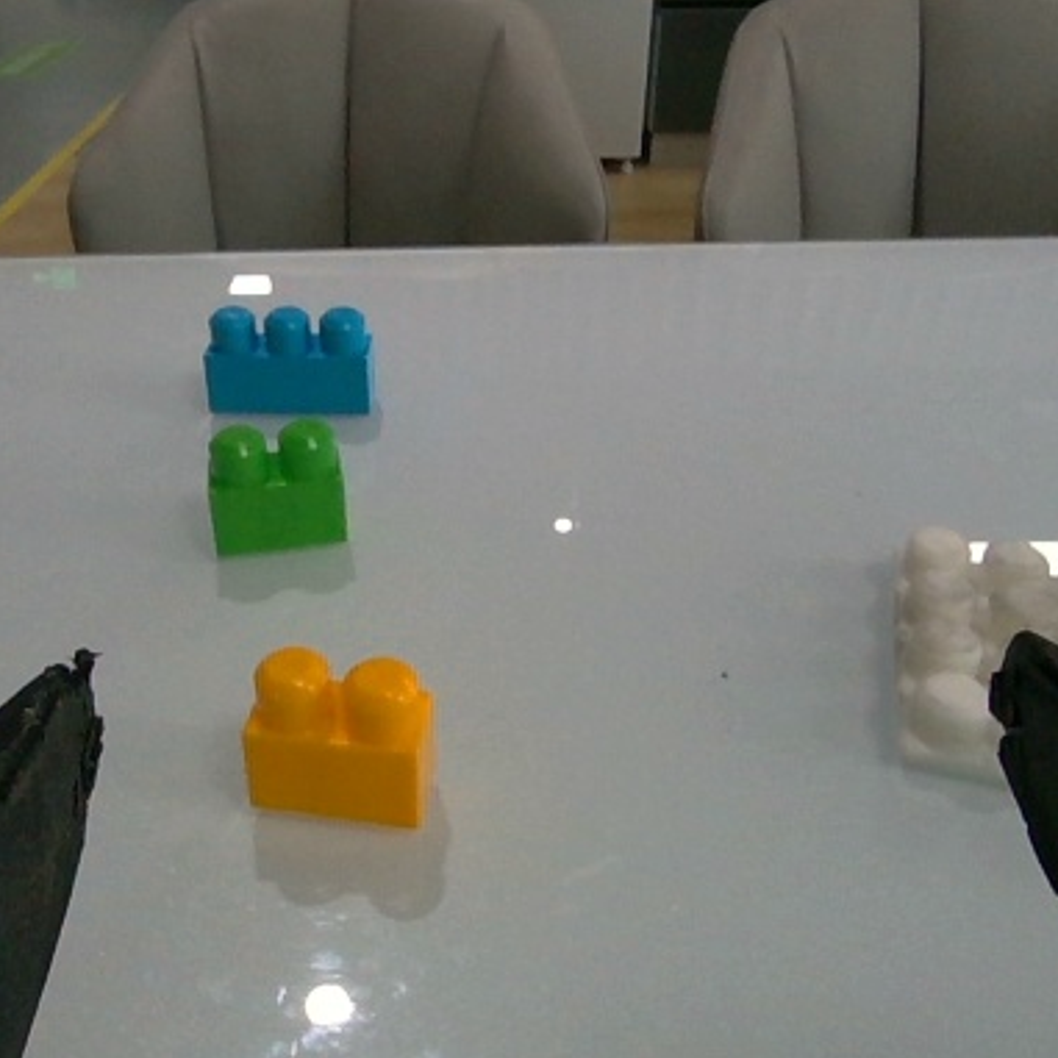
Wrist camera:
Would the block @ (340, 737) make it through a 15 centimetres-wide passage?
Yes
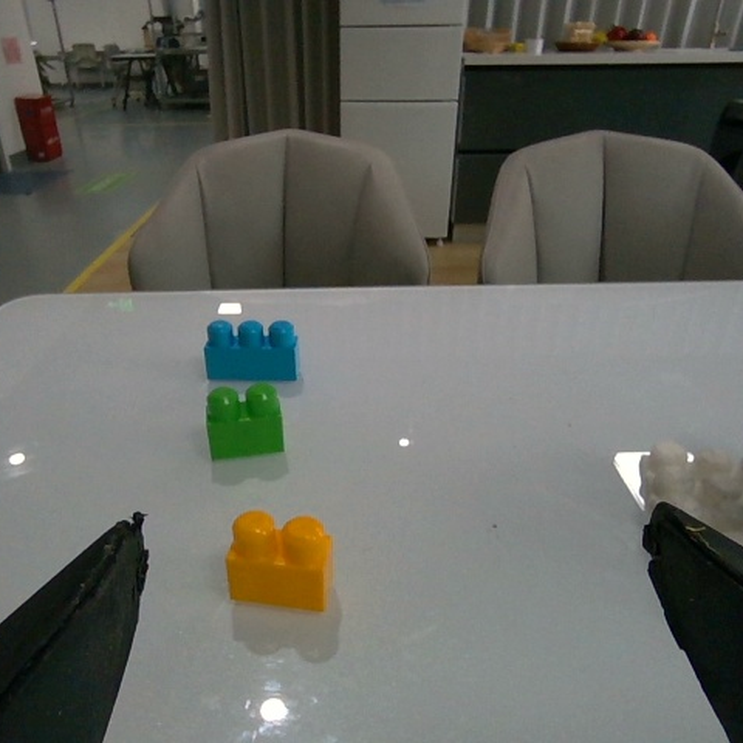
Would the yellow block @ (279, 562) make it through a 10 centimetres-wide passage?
Yes
